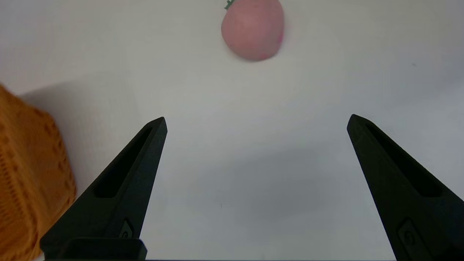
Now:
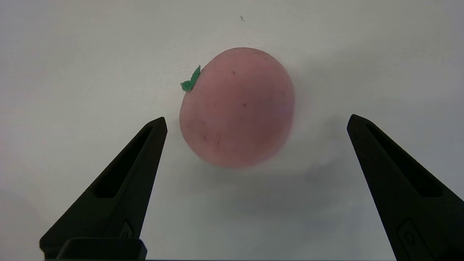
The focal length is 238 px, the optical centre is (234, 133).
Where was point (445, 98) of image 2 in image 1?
[378, 48]
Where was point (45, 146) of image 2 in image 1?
[130, 60]
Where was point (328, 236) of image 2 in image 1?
[300, 135]
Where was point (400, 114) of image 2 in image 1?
[350, 57]
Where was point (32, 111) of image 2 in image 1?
[127, 39]
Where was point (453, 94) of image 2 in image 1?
[383, 46]
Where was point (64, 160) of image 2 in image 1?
[139, 69]
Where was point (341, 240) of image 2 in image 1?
[308, 139]
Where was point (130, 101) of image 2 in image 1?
[184, 36]
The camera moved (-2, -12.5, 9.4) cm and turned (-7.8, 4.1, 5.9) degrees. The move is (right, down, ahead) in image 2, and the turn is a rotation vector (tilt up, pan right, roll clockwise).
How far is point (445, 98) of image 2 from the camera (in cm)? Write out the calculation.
In image 1: (378, 48)
Lens distortion: small
Corrected for the turn = (378, 48) rotated by (7.8, -4.1, -5.9) degrees = (353, -1)
Shift in y = -1 - 98 = -99 px
Pixels from centre = -1 - 133 = -134 px
Depth = (focal length * move down - pixels from centre * move ahead) / shift = (238 * (-12.5) - (-134) * 9.4) / (-99) = (-2975 - (-1259.6)) / (-99) = -1715.4 / (-99) = 17.3 cm
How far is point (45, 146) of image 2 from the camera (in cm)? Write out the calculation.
In image 1: (130, 60)
Lens distortion: small
Corrected for the turn = (130, 60) rotated by (7.8, -4.1, -5.9) degrees = (94, 33)
Shift in y = 33 - 146 = -113 px
Pixels from centre = 33 - 133 = -100 px
Depth = (focal length * move down - pixels from centre * move ahead) / shift = (238 * (-12.5) - (-100) * 9.4) / (-113) = (-2975 - (-940)) / (-113) = -2035 / (-113) = 18.0 cm
